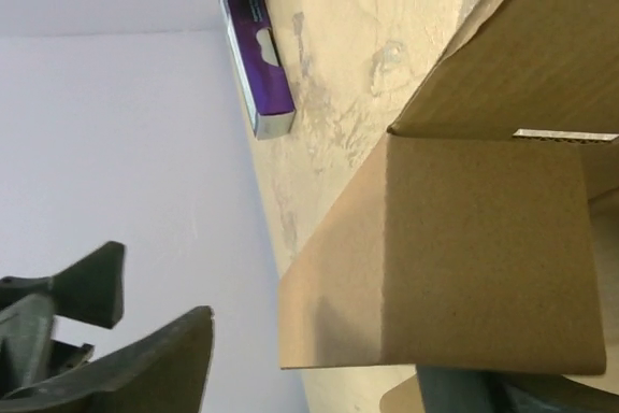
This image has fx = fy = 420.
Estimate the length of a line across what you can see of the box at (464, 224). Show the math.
Actual size ≈ 5.6 cm
Endpoints: (464, 22), (464, 367)
Size in the image = 367 − 22 = 345 px
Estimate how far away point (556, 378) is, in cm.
8.4
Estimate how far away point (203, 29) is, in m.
0.748
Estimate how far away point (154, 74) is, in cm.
72.3
